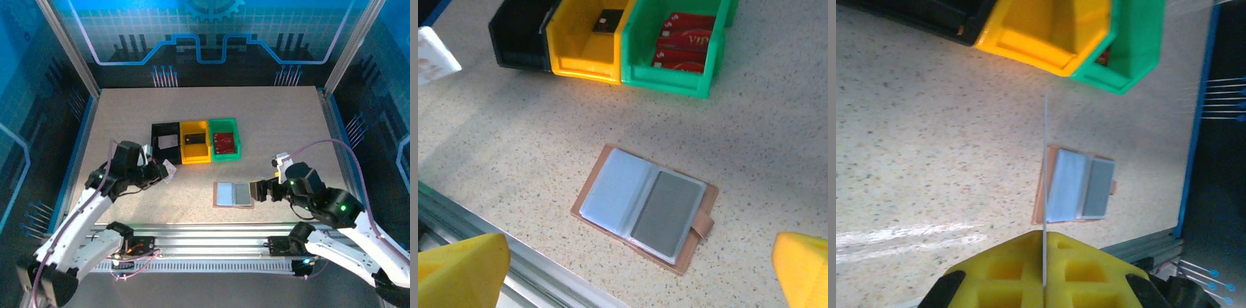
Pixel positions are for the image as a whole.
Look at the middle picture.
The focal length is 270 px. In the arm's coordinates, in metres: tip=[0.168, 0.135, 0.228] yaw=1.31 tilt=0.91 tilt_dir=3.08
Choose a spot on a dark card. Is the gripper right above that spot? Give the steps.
Dark card: pixel (609, 20)
Going straight down, the gripper lands at: (690, 260)
Error right in the picture ≈ -0.100 m
Error up in the picture ≈ 0.380 m
Picture right, in the arm's axes = (cos(yaw), sin(yaw)) = (cos(1.31), sin(1.31)) = (0.258, 0.966)
Picture up, in the arm's axes = (-sin(yaw), cos(yaw)) = (-0.966, 0.258)
Move = error right × picture right + error up × picture up = -0.100 × (0.258, 0.966) + 0.380 × (-0.966, 0.258) = (-0.393, 0.001) m
Target = tip + move = (0.168, 0.135) + (-0.393, 0.001) = (-0.225, 0.136) m
Length of the move = √((-0.393)² + 0.001²) = 0.393 m
Lined up (within 0.02 m)? 0.393 ≥ 0.02, so no
